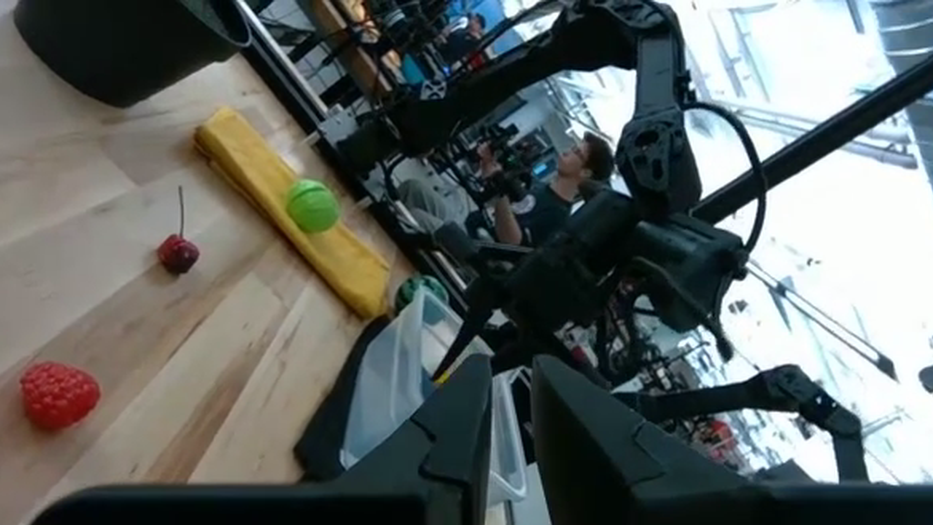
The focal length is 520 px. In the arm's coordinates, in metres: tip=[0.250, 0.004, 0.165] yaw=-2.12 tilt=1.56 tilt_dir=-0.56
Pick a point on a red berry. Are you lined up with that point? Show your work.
Red berry: pixel (59, 388)
Where the gripper would land, going straight down: below the picture
Gap right in the picture ≈ -0.060 m
Gap up in the picture ≈ 0.081 m
Picture right, in the arm's axes = (cos(yaw), sin(yaw)) = (cos(-2.12), sin(-2.12)) = (-0.522, -0.853)
Picture up, in the arm's axes = (-sin(yaw), cos(yaw)) = (0.853, -0.522)
Move = gap right * picture right + gap up * picture up = -0.060 * (-0.522, -0.853) + 0.081 * (0.853, -0.522) = (0.100, 0.009) m
Target = tip + move = (0.250, 0.004) + (0.100, 0.009) = (0.350, 0.013) m
Distance to move = sqrt(0.100^2 + 0.009^2) = 0.100 m
Lined up (within 0.02 m)? 0.100 >= 0.02, so no
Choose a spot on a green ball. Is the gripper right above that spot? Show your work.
Green ball: pixel (311, 206)
Where the gripper would land, going straight down: below the picture
Gap right in the picture ≈ -0.062 m
Gap up in the picture ≈ 0.391 m
Picture right, in the arm's axes = (cos(yaw), sin(yaw)) = (cos(-2.12), sin(-2.12)) = (-0.522, -0.853)
Picture up, in the arm's axes = (-sin(yaw), cos(yaw)) = (0.853, -0.522)
Move = gap right * picture right + gap up * picture up = -0.062 * (-0.522, -0.853) + 0.391 * (0.853, -0.522) = (0.366, -0.151) m
Target = tip + move = (0.250, 0.004) + (0.366, -0.151) = (0.616, -0.147) m
Distance to move = sqrt(0.366^2 + (-0.151)^2) = 0.396 m
Lined up (within 0.02 m)? 0.396 >= 0.02, so no
